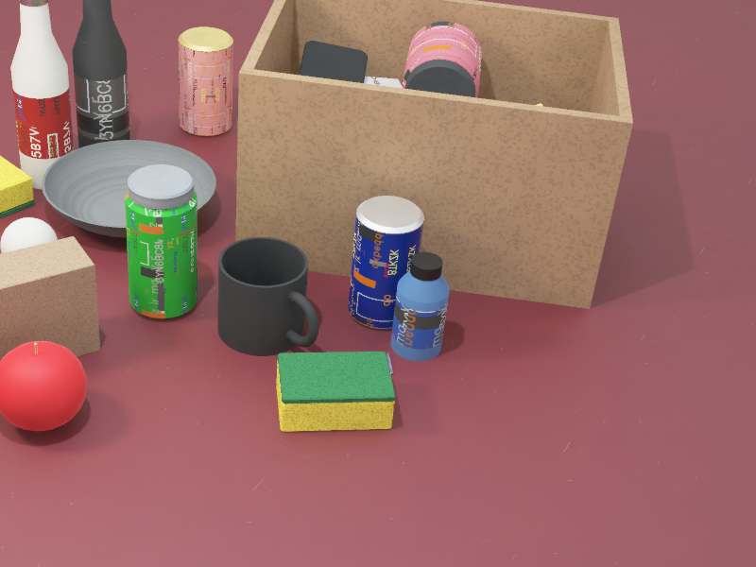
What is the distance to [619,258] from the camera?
1341 millimetres

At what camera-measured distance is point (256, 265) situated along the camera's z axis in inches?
46.53

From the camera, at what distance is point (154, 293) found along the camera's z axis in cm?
115.3

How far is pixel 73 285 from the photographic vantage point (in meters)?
1.074

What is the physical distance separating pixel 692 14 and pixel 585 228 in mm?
911

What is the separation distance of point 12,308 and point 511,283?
0.504 metres

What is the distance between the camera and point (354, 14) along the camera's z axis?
1362 millimetres

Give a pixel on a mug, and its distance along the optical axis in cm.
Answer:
[264,307], 111.2 cm

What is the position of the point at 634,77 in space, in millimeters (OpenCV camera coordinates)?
(376, -303, 1744)

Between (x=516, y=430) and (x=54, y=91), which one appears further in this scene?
(x=54, y=91)

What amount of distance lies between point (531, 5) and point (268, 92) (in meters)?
0.902

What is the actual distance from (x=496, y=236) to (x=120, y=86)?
1.545ft

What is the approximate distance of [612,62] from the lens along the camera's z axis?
1245mm

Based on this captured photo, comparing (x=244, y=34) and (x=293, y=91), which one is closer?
(x=293, y=91)

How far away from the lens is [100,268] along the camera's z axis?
1240 mm

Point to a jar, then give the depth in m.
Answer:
(162, 241), 1.119 m

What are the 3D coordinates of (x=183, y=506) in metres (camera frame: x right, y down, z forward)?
(-0.160, 0.183, 0.979)

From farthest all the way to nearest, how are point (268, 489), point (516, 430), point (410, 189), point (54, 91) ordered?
point (54, 91)
point (410, 189)
point (516, 430)
point (268, 489)

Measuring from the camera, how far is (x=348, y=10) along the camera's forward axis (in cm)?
136.0
